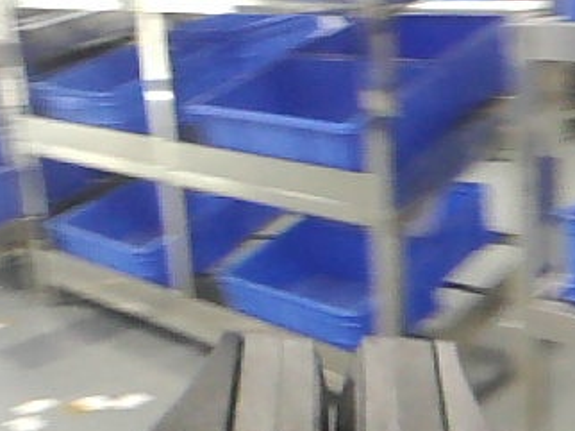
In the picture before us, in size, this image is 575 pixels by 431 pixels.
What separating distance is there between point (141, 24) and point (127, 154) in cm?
30.3

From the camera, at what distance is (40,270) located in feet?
7.794

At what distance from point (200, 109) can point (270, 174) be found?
22.2 centimetres

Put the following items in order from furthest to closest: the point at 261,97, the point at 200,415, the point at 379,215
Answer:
1. the point at 261,97
2. the point at 379,215
3. the point at 200,415

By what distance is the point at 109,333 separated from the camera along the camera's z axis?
2.364 metres

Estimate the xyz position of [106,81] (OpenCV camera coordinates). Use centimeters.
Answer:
(-48.6, -36.0, 237.8)

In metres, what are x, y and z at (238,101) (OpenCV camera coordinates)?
(-0.110, -0.257, 1.979)

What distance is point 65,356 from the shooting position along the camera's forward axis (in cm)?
224.8

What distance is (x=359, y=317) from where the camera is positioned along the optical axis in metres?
1.768

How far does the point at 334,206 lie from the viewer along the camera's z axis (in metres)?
1.717

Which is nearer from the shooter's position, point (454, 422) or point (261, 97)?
point (454, 422)

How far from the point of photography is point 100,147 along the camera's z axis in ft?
6.892

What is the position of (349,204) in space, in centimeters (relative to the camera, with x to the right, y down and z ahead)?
(11.9, -2.1, 169.1)

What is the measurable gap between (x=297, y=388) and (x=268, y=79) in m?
1.999

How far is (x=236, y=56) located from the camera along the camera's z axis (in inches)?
90.17

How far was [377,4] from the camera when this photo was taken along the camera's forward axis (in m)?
1.541

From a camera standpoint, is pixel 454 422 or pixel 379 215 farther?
pixel 379 215

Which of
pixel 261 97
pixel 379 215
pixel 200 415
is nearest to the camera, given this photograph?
pixel 200 415

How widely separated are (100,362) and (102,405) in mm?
199

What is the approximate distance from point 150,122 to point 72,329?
0.722m

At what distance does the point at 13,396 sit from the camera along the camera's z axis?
6.869ft
